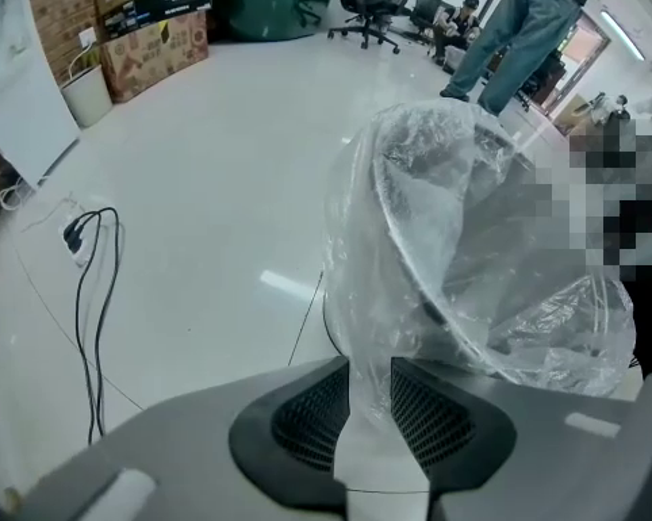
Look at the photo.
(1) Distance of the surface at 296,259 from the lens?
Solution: about 0.405 m
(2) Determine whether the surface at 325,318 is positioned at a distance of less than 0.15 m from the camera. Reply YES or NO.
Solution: NO
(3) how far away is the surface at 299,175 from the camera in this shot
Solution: about 0.502 m
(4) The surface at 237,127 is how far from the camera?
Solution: about 0.572 m
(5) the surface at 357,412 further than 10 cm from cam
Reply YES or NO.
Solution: YES
